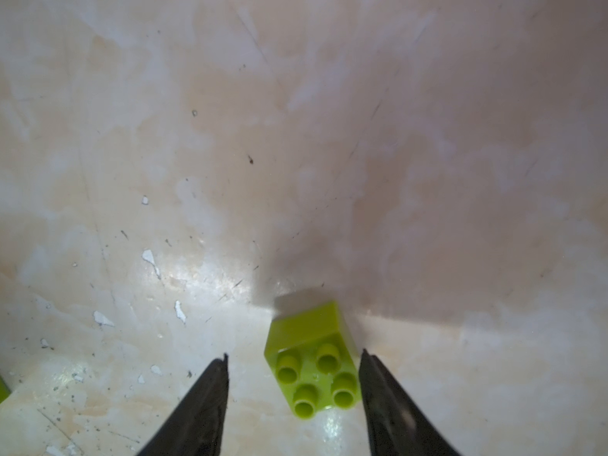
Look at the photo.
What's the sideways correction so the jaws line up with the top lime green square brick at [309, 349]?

It comes to 0.5 cm to the right.

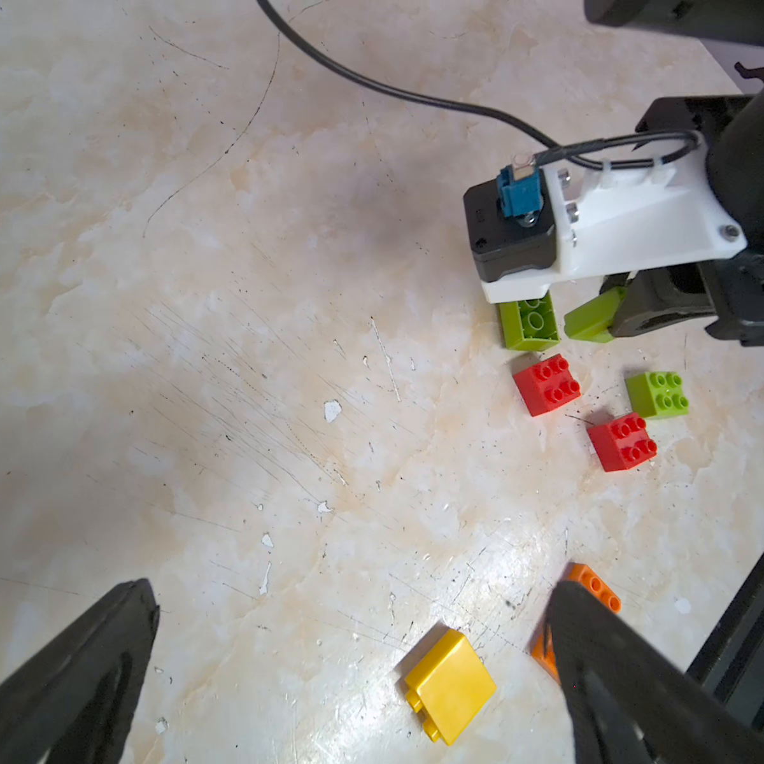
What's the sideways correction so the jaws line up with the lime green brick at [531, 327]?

It comes to 13.5 cm to the right.

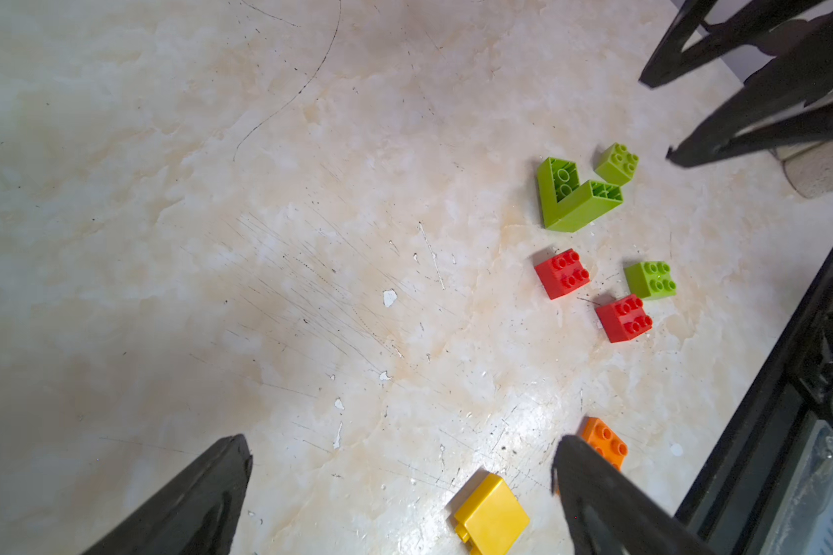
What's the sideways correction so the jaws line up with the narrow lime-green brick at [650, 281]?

It comes to 23.6 cm to the right.

